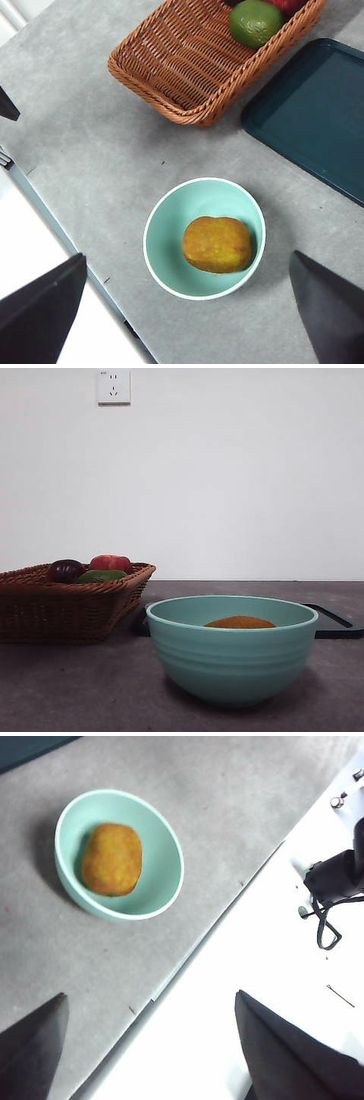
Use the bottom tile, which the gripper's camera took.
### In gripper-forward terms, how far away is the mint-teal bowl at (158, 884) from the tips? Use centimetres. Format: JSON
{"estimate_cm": 22.0}

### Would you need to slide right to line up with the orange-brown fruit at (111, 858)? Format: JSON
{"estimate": false}

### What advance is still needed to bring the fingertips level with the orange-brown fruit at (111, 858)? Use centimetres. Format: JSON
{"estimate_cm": 19.7}

